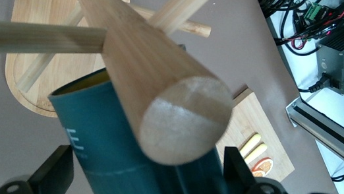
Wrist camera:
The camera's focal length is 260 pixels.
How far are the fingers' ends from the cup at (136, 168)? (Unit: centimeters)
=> 7
